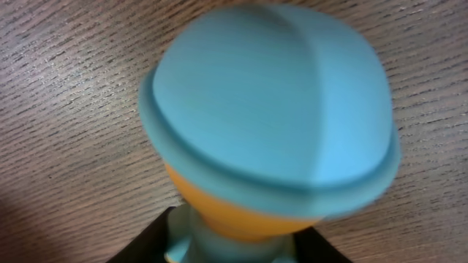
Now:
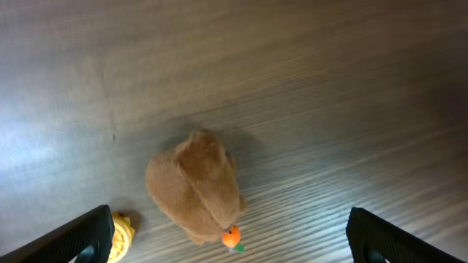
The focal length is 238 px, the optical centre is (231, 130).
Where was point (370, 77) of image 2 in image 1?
out of view
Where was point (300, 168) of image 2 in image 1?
out of view
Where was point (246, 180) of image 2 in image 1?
out of view
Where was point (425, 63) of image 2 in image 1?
out of view
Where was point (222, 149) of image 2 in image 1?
out of view
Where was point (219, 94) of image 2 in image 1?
out of view
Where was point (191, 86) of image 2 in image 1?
out of view
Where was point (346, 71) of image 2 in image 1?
out of view
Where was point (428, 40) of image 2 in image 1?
out of view
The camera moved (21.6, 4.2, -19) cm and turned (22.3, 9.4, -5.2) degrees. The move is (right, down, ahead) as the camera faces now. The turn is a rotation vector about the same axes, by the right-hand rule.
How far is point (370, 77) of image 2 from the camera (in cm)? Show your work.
Match in image 1: out of view, so can't triangulate
Depth by eye: about 30.7 cm
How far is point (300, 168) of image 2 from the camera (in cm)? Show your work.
Match in image 1: out of view, so can't triangulate
Depth by eye: about 30.2 cm
